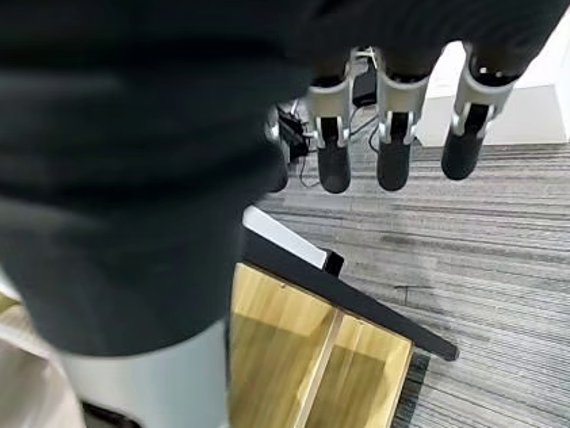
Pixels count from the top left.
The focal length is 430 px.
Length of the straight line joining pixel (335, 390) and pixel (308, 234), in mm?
About 402 mm.
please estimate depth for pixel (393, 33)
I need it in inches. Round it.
Estimated at 3 in.
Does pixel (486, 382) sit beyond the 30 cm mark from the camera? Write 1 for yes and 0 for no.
1
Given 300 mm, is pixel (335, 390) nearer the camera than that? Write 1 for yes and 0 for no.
0
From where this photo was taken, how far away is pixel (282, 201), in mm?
Depth: 1029 mm.
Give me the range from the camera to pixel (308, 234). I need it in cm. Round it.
It's about 92 cm away.
